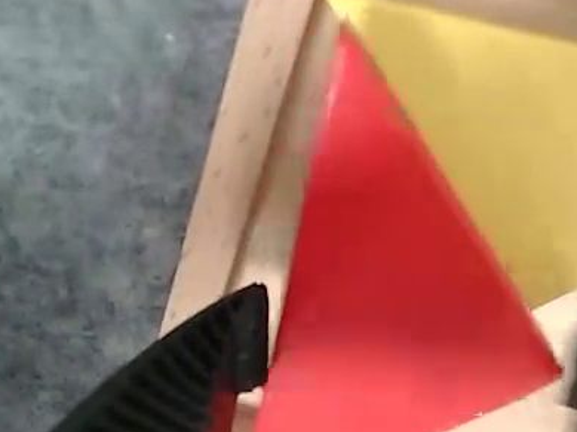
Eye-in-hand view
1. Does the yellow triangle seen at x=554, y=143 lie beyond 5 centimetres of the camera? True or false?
True.
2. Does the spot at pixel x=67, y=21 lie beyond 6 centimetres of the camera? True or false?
True.
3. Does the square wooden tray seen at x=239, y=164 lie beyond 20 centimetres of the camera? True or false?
False.
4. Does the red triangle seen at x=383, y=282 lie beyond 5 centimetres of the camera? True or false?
True.
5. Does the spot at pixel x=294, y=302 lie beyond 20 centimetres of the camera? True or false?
False.
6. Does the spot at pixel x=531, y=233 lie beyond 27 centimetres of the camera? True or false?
False.
